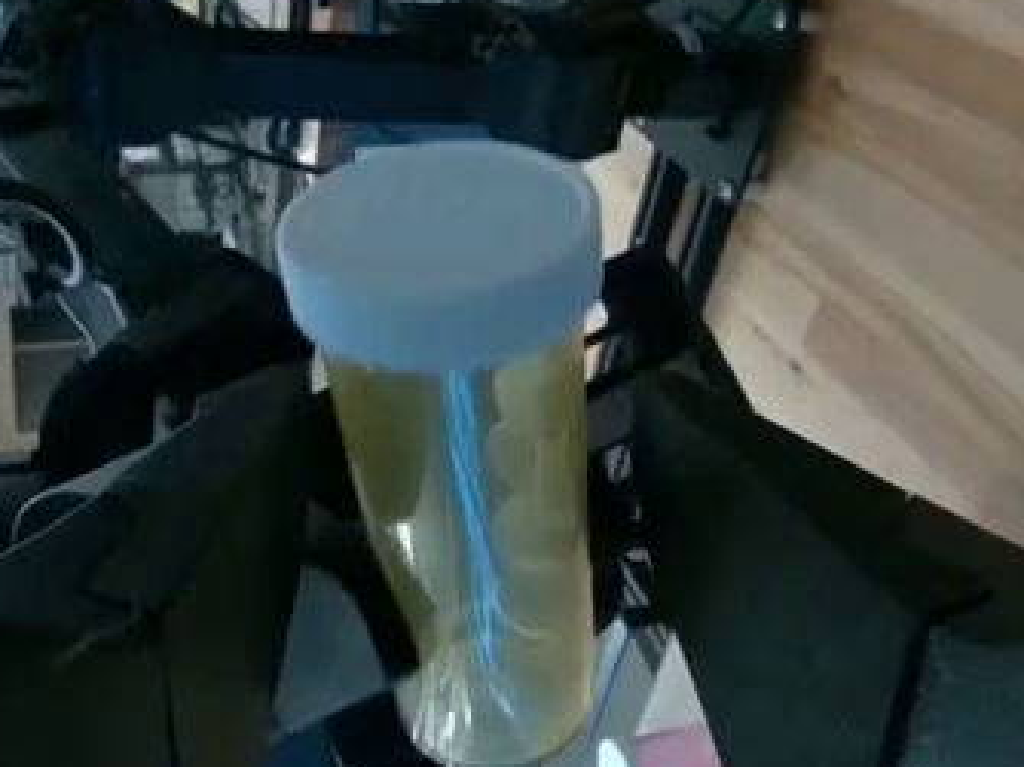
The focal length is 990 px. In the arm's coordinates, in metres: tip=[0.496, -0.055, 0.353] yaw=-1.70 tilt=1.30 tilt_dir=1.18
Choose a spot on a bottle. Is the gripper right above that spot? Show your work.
Bottle: at (469, 343)
Going straight down, the gripper lands: right of the image
Gap right in the image ≈ 0.023 m, after correcting for the viewing angle (in raw pixels, the point is left of the landing spot)
Gap up in the image ≈ 0.013 m
Image right, in the arm's axes = (cos(yaw), sin(yaw)) = (cos(-1.70), sin(-1.70)) = (-0.129, -0.992)
Image up, in the arm's axes = (-sin(yaw), cos(yaw)) = (0.992, -0.129)
Move = gap right * image right + gap up * image up = 0.023 * (-0.129, -0.992) + 0.013 * (0.992, -0.129) = (0.010, -0.024) m
Goal = tip + move = (0.496, -0.055) + (0.010, -0.024) = (0.506, -0.079) m
Length of the move = sqrt(0.010^2 + (-0.024)^2) = 0.026 m
Lined up (within 0.02 m)? 0.026 >= 0.02, so no
